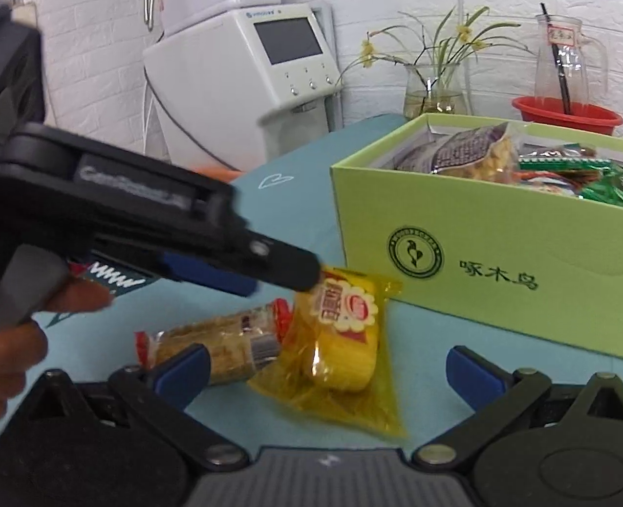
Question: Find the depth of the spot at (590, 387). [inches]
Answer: 2.6 inches, roughly.

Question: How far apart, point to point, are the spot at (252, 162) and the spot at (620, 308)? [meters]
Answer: Straight line: 0.707 meters.

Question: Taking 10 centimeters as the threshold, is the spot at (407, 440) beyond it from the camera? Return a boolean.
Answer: true

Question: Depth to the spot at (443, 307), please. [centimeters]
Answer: Its depth is about 21.4 centimeters.

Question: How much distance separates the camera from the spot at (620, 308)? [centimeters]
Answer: 13.7 centimeters, roughly.

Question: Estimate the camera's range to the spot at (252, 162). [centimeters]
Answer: I'd say 74.6 centimeters.

